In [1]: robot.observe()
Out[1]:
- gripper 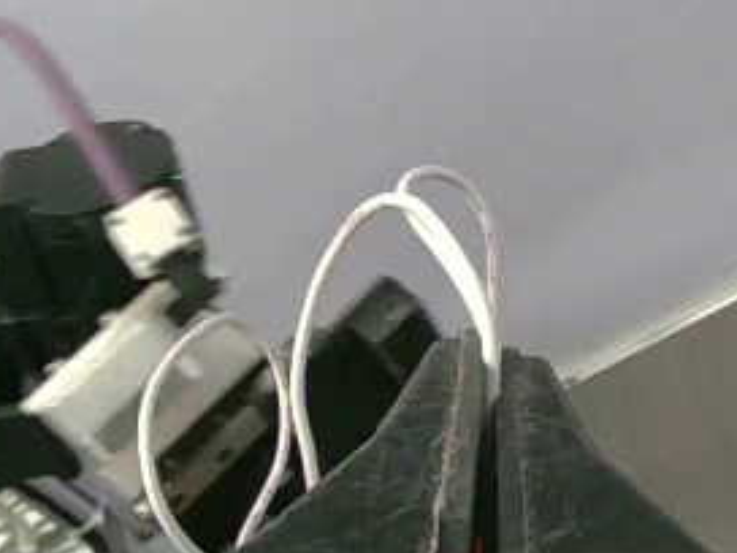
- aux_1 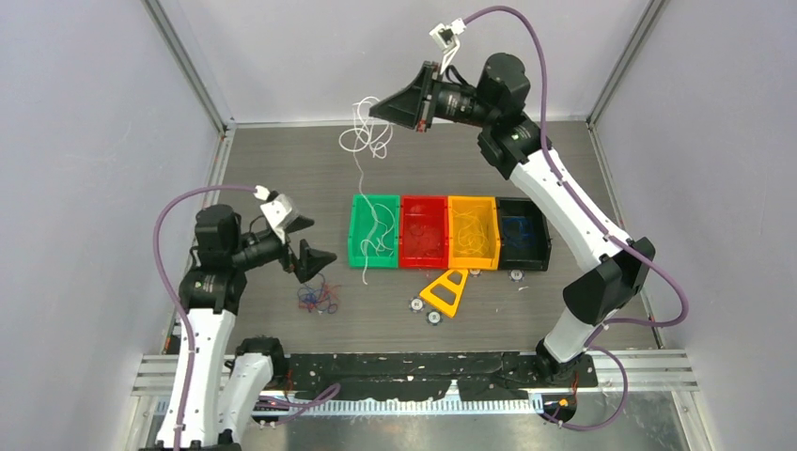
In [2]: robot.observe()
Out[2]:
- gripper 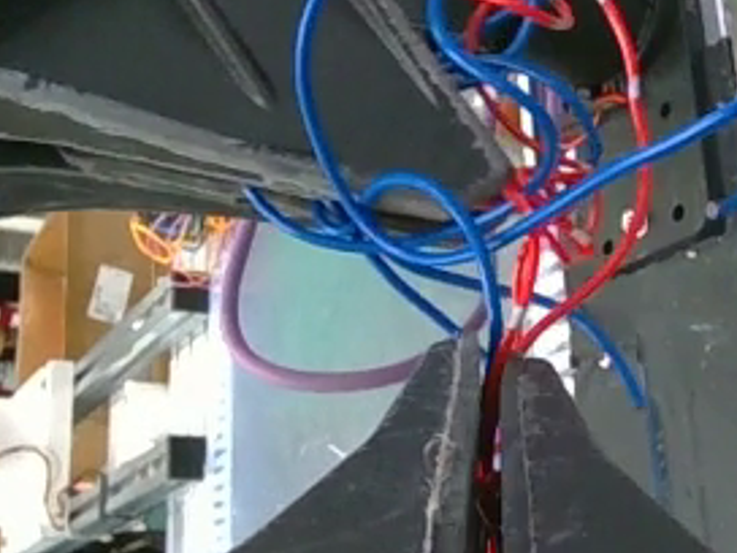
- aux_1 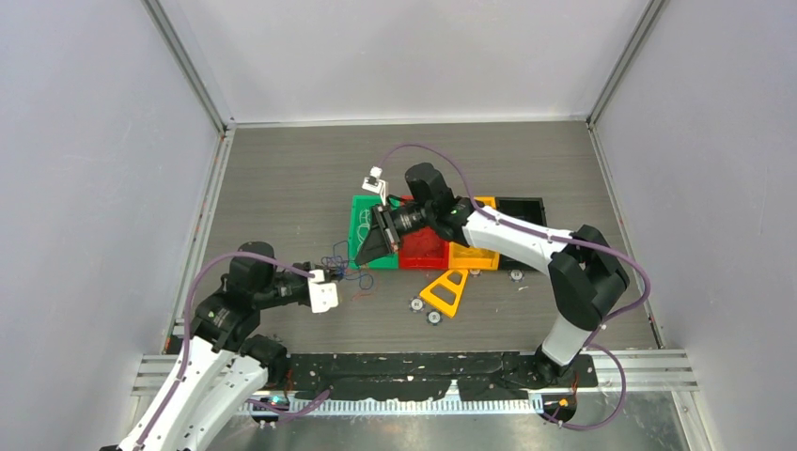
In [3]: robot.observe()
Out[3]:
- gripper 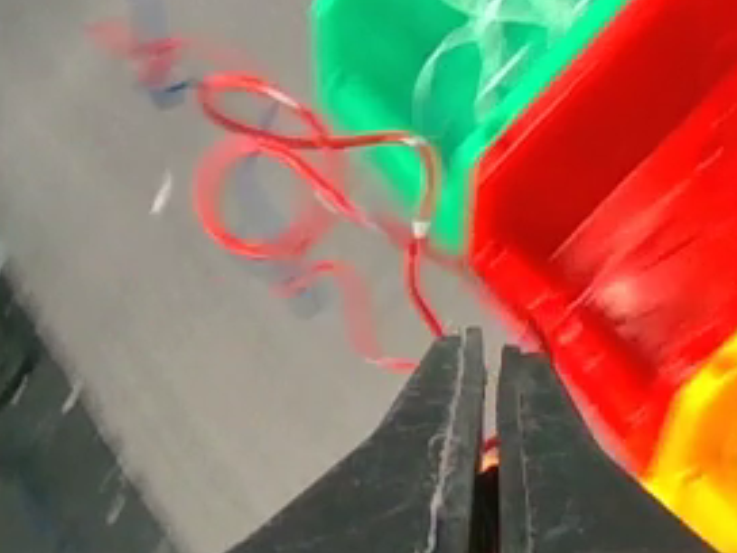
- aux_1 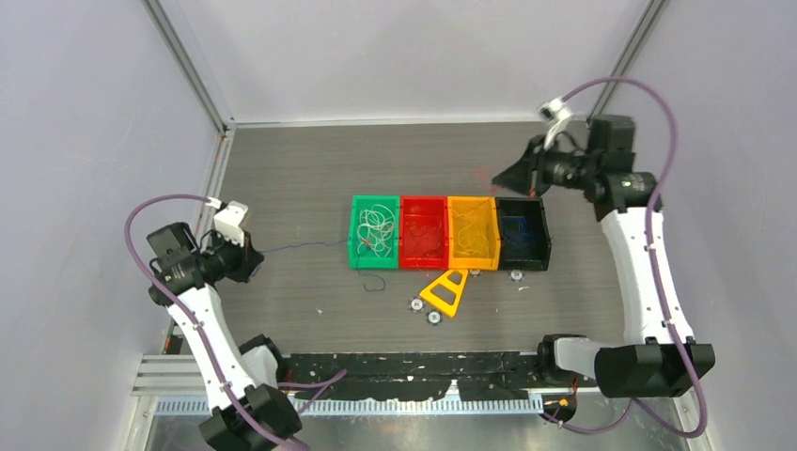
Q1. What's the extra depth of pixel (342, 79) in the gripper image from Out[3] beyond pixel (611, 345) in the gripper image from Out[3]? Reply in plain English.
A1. Compared with pixel (611, 345) in the gripper image from Out[3], pixel (342, 79) in the gripper image from Out[3] is farther from the lens by 7.8 cm.

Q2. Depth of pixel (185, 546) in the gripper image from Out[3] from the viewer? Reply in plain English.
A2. The z-distance from the camera to pixel (185, 546) in the gripper image from Out[3] is 57.9 cm.

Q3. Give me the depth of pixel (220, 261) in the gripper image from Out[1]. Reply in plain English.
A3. Pixel (220, 261) in the gripper image from Out[1] sits 84.4 cm from the camera.

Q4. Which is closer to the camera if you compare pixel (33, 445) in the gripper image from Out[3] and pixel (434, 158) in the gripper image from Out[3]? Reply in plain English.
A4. In the depth comparison of pixel (33, 445) in the gripper image from Out[3] and pixel (434, 158) in the gripper image from Out[3], the closer one is pixel (434, 158) in the gripper image from Out[3].

